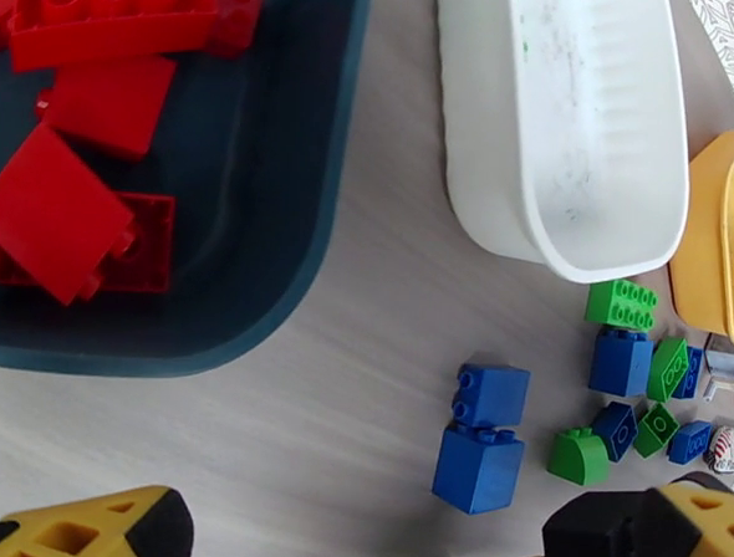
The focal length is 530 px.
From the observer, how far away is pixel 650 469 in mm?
427

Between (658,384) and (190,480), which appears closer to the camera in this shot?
(190,480)

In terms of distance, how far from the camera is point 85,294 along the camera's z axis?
135 millimetres

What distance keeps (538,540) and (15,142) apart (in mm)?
392

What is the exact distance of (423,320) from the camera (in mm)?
258

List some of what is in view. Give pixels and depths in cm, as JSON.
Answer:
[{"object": "white tray", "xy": [579, 100], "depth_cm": 31.3}]

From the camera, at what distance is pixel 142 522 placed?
0.08 meters

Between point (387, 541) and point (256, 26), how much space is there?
259mm

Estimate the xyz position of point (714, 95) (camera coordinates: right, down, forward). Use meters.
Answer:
(0.390, -0.210, 0.464)

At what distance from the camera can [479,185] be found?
8.90 inches

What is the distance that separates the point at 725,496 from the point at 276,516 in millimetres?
195

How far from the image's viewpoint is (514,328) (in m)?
0.29

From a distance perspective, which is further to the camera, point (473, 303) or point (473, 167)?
point (473, 303)

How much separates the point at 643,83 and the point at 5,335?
35.6cm

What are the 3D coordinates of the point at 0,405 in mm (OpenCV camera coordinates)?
(-139, 47, 153)

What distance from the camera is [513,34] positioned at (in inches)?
7.47

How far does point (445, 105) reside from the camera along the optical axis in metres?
0.25

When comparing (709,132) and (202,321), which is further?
(709,132)
